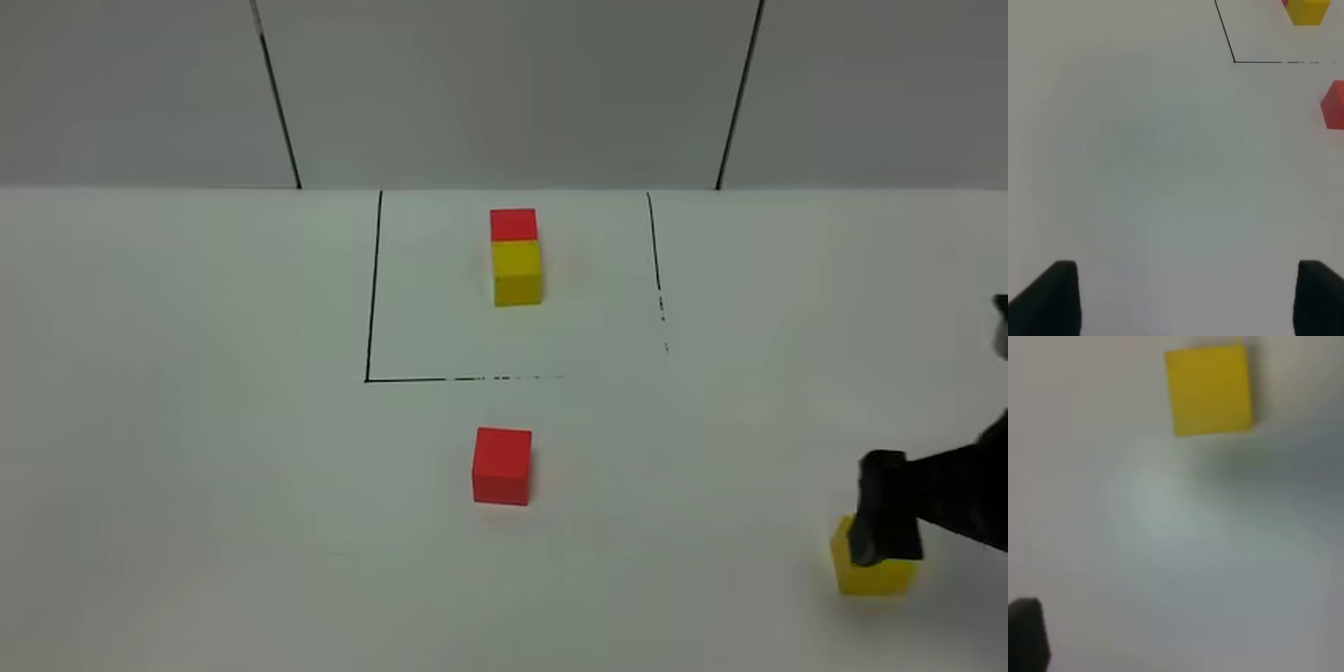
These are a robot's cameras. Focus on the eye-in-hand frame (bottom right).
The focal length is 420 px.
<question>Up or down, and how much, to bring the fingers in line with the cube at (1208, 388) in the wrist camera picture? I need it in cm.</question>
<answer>up by 4.7</answer>
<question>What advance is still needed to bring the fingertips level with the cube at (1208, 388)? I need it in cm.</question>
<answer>12.5</answer>
